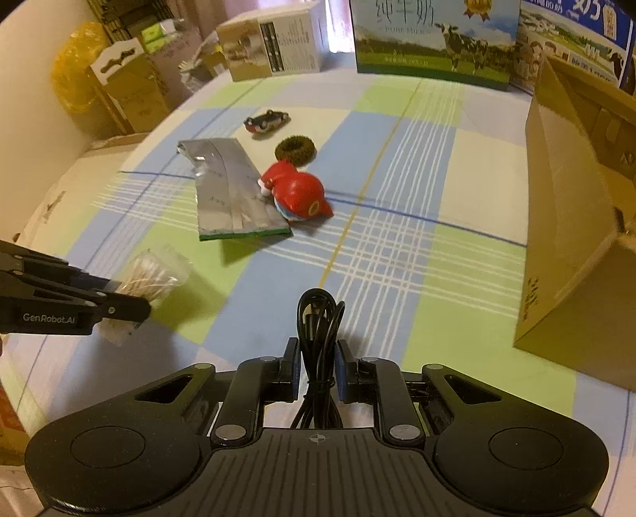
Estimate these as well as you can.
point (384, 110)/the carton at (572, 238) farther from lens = point (384, 110)
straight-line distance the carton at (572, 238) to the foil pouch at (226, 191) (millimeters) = 263
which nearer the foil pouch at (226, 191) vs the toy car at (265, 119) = foil pouch
